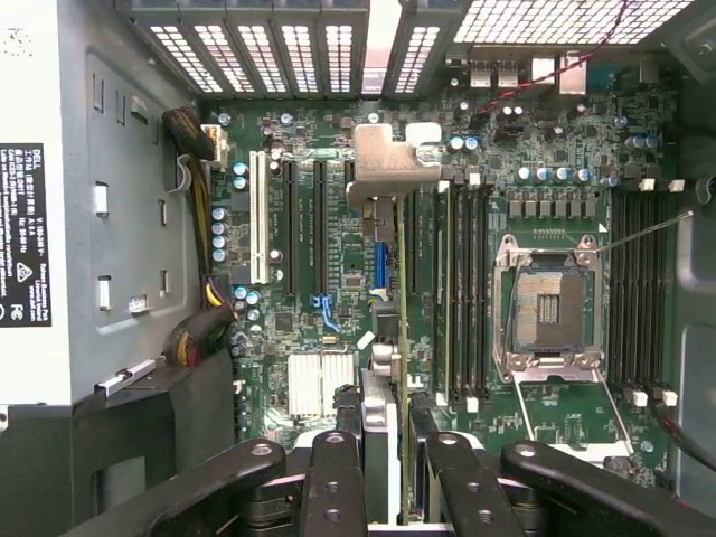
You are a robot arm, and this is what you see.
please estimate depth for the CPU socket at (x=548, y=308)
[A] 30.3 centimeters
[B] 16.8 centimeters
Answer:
[A] 30.3 centimeters
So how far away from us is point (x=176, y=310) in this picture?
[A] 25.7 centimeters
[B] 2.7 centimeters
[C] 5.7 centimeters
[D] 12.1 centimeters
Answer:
[A] 25.7 centimeters
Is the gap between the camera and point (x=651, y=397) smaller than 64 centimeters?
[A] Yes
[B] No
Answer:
[A] Yes
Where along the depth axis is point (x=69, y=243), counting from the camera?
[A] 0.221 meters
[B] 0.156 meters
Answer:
[B] 0.156 meters
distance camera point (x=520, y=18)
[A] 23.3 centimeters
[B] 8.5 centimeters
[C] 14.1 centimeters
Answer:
[A] 23.3 centimeters
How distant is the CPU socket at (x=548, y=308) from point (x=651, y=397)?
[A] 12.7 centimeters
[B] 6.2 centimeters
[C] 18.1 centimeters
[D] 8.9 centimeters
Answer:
[D] 8.9 centimeters
